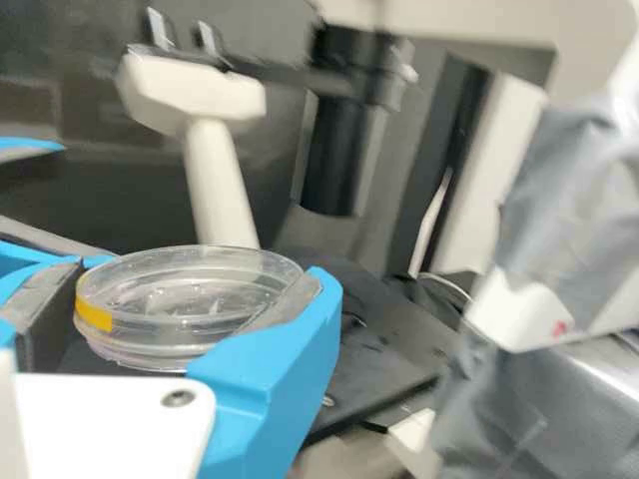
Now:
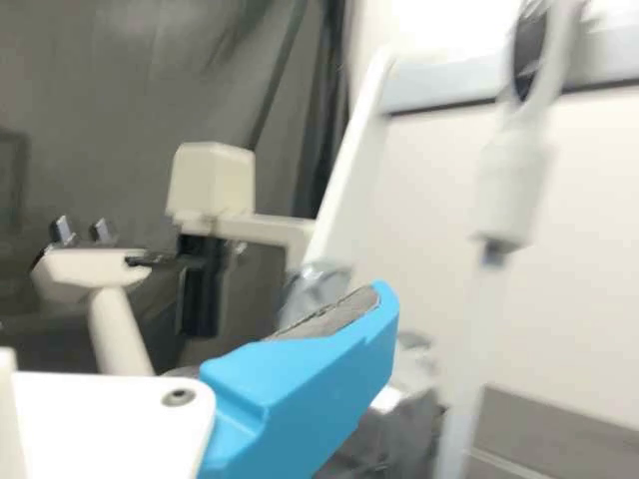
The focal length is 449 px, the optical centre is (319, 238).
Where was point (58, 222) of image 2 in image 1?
[150, 17]
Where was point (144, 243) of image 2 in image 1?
[262, 74]
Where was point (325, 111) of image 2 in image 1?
out of view
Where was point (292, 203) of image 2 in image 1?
hidden
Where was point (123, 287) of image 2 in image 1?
[227, 123]
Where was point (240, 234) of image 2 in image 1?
[437, 31]
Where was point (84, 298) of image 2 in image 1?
[181, 132]
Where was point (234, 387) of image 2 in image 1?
on the gripper
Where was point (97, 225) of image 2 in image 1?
[203, 31]
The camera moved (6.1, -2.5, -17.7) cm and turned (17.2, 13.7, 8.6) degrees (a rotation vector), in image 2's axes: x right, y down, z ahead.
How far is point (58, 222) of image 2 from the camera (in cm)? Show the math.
In image 1: (150, 17)
Lens distortion: small
With the camera's turn undone = (150, 17) rotated by (-17.2, -13.7, -8.6) degrees = (12, 185)
Shift in x = 12 - 58 = -46 px
Pixels from centre = 12 - 319 = -307 px
Depth = (focal length * move right - pixels from centre * move ahead) / shift = (449 * 6.1 - (-307) * (-17.7)) / (-46) = (2738.9 - 5433.9) / (-46) = -2695 / (-46) = 58.6 cm
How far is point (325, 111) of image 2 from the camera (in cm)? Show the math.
In image 1: out of view, so can't triangulate
Estimated depth ≈ 117.4 cm
